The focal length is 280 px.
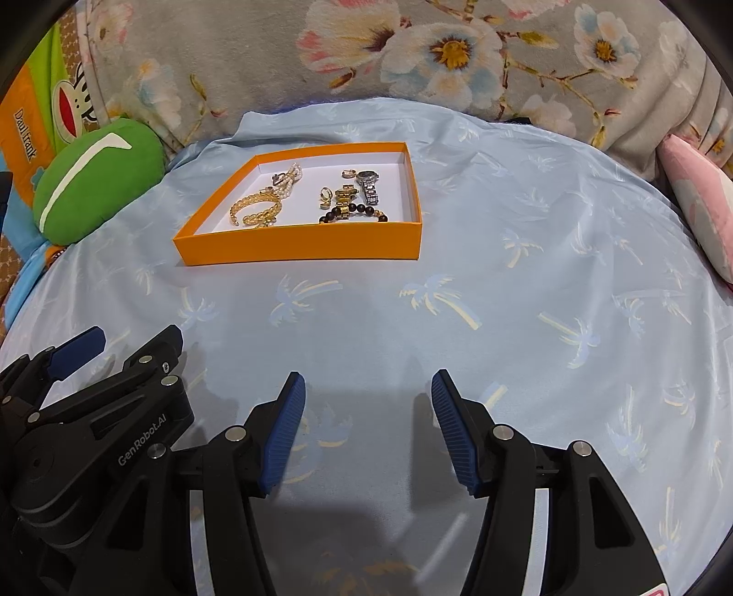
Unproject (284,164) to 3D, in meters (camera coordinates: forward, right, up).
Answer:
(0.339, -0.114, 0.196)

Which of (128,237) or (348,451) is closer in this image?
(348,451)

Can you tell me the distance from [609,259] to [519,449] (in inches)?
9.98

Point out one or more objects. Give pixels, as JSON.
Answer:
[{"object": "pink pillow", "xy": [702, 201]}]

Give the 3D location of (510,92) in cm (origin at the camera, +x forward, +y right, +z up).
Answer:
(36.0, 26.1, 39.7)

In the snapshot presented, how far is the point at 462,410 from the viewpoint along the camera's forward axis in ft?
0.285

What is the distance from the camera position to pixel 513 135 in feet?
1.155

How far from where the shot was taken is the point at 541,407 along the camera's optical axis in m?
0.122

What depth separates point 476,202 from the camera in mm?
257

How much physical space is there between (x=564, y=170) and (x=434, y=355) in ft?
1.136

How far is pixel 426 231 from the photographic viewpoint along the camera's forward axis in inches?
8.96

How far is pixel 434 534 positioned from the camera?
88mm

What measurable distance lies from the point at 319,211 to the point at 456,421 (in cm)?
23.4

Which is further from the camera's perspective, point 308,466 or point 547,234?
point 547,234

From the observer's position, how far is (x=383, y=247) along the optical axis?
198 millimetres

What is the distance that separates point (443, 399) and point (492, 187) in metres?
0.267

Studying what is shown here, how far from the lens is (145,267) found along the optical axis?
8.91 inches

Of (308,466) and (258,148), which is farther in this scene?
(258,148)
